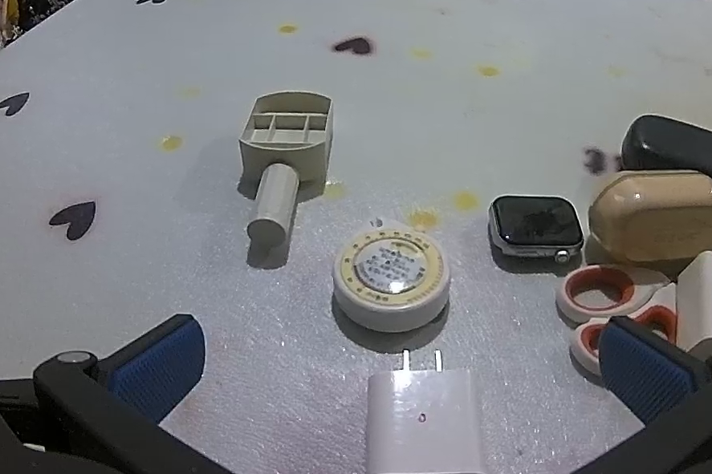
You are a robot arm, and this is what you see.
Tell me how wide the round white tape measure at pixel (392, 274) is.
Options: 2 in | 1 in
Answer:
2 in
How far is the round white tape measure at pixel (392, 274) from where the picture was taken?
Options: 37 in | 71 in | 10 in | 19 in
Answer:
10 in
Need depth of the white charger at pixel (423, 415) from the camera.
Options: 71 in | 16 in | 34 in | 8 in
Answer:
8 in
